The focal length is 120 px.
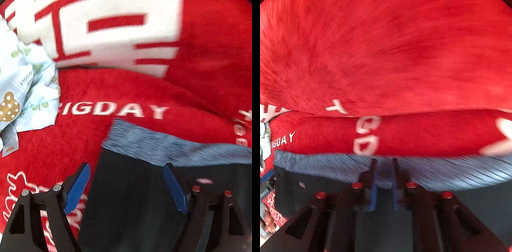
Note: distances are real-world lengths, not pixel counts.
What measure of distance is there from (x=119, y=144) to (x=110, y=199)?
0.07 meters

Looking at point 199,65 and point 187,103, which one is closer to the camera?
point 199,65

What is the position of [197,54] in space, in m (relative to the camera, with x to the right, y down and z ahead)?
(0.102, -0.104, 0.127)

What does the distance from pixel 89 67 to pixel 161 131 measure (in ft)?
0.56

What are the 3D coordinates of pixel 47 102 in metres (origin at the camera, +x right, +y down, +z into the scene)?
(-0.122, -0.039, 0.154)

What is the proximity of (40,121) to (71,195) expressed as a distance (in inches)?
5.31

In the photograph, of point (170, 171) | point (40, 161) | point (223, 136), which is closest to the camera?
point (170, 171)

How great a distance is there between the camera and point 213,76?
0.14 m

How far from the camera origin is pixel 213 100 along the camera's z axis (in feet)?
0.59

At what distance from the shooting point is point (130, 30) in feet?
0.41

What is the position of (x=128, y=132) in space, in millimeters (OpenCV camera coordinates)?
(4, 8, 154)

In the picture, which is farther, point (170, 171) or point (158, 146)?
point (158, 146)

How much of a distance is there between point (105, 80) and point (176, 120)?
13.3cm

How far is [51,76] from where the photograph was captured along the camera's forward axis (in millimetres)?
169

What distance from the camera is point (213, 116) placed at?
18.7 cm

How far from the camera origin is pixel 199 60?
133 mm

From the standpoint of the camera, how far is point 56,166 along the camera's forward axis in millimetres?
134

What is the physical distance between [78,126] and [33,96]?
4.15 inches

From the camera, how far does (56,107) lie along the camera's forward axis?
0.16 meters

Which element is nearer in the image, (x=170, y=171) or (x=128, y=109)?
(x=170, y=171)

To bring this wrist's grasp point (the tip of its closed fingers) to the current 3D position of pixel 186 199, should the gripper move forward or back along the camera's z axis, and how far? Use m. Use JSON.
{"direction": "back", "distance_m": 0.068}

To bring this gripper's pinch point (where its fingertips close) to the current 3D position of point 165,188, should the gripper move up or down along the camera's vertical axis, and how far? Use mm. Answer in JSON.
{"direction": "down", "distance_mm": 35}

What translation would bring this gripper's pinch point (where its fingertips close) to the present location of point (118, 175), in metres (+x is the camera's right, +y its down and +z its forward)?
(-0.009, 0.017, 0.003)

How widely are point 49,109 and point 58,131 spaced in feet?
0.12

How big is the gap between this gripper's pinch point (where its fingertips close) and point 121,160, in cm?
1.3

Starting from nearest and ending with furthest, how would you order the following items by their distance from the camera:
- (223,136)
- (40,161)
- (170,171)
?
(170,171) → (40,161) → (223,136)

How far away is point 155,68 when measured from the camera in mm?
175
